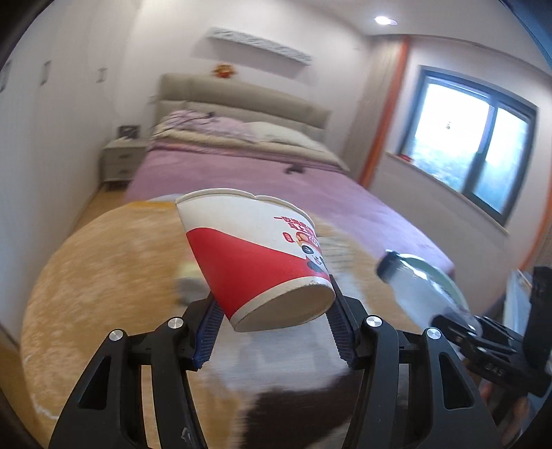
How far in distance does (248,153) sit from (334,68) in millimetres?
1799

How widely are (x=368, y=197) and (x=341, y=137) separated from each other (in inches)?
58.87

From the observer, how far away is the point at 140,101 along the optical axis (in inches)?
60.32

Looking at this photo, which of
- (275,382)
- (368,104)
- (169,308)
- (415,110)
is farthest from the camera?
(368,104)

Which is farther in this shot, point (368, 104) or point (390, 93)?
point (368, 104)

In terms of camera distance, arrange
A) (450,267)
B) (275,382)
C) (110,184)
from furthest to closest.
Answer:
1. (110,184)
2. (450,267)
3. (275,382)

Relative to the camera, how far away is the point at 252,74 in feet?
5.961

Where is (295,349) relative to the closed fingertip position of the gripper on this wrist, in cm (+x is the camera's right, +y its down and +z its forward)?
(2.1, 9.4, 7.1)

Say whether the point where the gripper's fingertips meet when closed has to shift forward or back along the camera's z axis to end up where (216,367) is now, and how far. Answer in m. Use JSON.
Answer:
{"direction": "forward", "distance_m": 0.032}

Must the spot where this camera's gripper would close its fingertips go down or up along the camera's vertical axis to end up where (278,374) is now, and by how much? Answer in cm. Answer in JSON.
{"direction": "down", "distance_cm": 10.8}

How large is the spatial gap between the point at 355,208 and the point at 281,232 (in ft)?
4.056

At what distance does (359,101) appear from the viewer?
2349 mm

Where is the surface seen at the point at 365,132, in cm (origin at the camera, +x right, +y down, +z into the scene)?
(110.2, -118.9, 228.3)

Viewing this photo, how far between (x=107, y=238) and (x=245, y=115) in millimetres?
1981

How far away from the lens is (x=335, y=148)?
8.876 feet

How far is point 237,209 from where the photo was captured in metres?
0.100

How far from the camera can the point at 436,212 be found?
5.328ft

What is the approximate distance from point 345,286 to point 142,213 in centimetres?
35.0

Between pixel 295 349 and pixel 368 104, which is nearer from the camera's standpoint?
pixel 295 349

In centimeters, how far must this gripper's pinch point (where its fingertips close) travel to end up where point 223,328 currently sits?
11.4

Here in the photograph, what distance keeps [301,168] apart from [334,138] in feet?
4.390

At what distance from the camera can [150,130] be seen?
5.777 feet

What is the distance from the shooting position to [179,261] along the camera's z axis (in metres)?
0.256

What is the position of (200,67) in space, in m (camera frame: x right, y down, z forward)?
(-0.762, -1.615, 1.581)

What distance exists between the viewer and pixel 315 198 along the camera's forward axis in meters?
1.148

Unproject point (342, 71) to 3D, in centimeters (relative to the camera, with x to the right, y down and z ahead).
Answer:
(85.5, -202.1, 208.9)

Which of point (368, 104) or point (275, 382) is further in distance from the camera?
point (368, 104)
